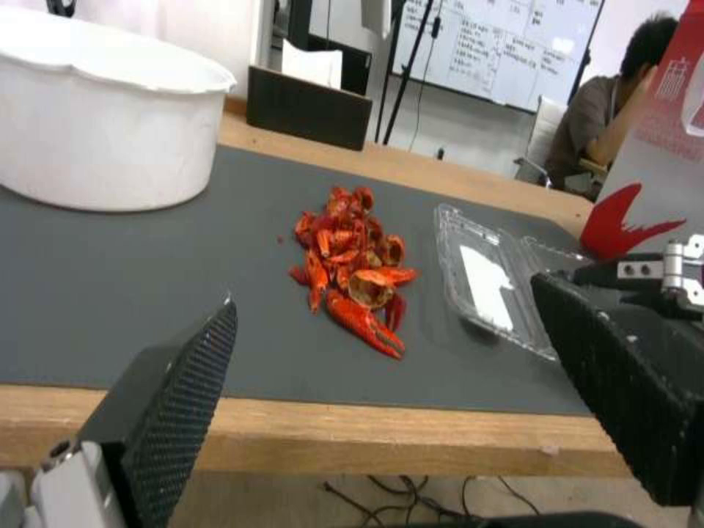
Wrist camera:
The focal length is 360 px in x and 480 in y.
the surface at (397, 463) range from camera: 0.21 metres
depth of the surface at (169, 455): 0.08 metres
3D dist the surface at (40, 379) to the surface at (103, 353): 0.03 metres
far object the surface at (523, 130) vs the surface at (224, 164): The surface at (523, 130)
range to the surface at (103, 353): 0.20 metres
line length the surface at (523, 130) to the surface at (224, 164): 3.23 metres
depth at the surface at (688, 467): 0.07 metres
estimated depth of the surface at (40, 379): 0.18 metres
